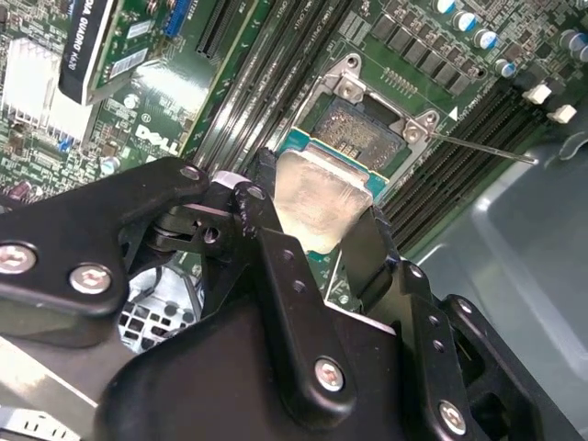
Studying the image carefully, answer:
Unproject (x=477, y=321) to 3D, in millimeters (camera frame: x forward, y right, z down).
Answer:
(108, 55, 30)

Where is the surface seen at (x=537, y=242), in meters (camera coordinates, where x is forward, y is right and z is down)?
(0.189, 0.129, 0.012)

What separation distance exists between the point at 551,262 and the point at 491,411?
11.9 cm

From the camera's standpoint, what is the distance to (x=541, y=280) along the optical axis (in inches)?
6.96

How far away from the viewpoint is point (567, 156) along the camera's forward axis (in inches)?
7.63

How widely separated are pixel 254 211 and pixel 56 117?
166mm

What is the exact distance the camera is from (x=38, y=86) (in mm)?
192

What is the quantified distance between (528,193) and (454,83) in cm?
7.9

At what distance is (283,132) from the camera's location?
0.695 feet

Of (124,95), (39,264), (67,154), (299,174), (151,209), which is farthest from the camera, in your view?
(67,154)

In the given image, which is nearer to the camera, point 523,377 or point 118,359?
point 118,359

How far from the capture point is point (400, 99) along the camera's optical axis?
0.20 meters

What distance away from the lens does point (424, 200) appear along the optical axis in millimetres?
236

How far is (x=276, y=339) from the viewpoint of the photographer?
0.221 feet

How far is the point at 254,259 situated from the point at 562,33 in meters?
0.20

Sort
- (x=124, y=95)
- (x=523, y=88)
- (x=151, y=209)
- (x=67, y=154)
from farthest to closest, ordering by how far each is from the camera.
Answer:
(x=67, y=154)
(x=124, y=95)
(x=523, y=88)
(x=151, y=209)

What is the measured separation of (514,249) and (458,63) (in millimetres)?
104

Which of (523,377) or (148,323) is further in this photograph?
(148,323)

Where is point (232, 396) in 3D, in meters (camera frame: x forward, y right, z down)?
(0.058, -0.009, 0.028)

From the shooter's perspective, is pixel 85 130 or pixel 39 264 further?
pixel 85 130

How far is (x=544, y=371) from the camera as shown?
0.16 meters

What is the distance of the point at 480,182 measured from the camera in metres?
0.23

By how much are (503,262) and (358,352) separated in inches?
6.21
